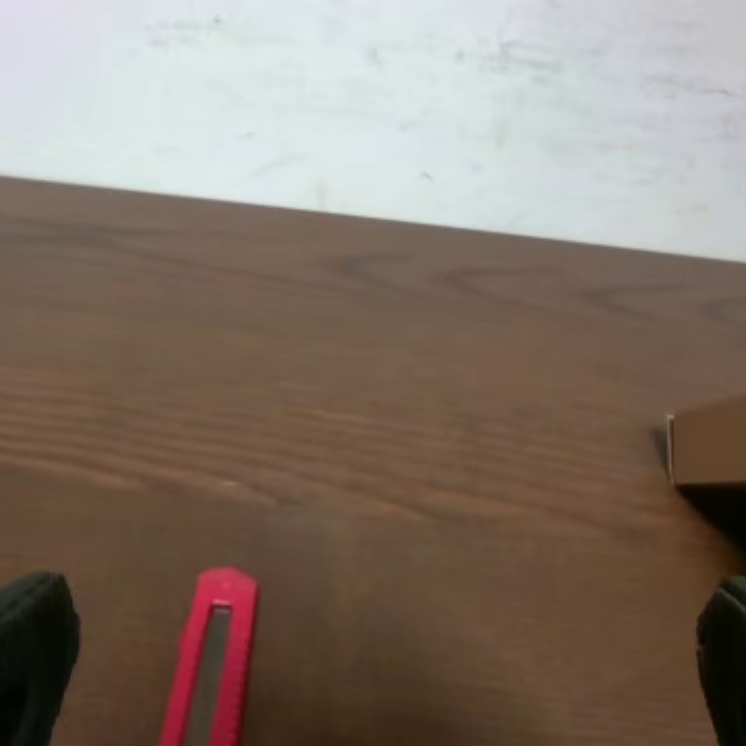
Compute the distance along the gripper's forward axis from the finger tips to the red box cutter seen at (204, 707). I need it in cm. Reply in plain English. The gripper's remaining advance to be level with the red box cutter seen at (204, 707) is 8.5cm.
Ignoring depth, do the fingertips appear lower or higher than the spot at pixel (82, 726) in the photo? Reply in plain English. The fingertips are higher in the photo.
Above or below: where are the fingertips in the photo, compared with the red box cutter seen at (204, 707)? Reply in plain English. In the photo, the fingertips are above the red box cutter seen at (204, 707).
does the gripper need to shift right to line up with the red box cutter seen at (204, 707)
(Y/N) N
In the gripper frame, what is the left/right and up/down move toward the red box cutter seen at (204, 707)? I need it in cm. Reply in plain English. In the end effector's frame, pointing the fingers straight at the red box cutter seen at (204, 707) calls for a shift of 6.1cm to the left and 13.2cm down.
